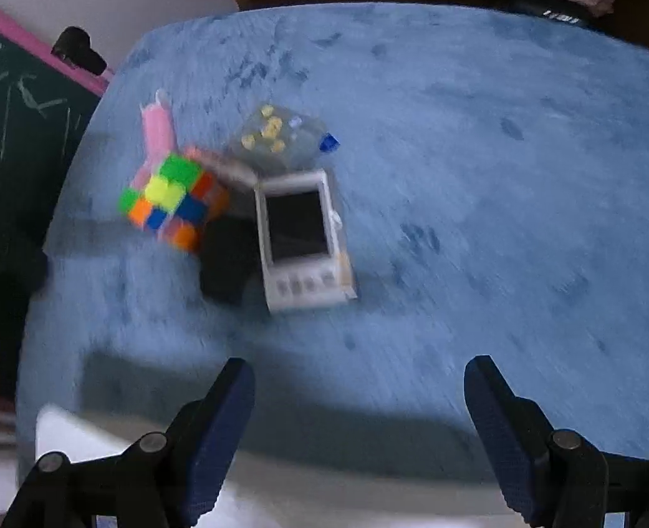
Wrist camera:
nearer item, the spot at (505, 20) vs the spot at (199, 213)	the spot at (199, 213)
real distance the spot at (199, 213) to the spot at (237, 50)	7.9 inches
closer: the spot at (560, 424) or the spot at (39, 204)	the spot at (560, 424)
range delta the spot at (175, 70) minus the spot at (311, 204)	4.0 inches
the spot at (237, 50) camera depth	13.3 inches
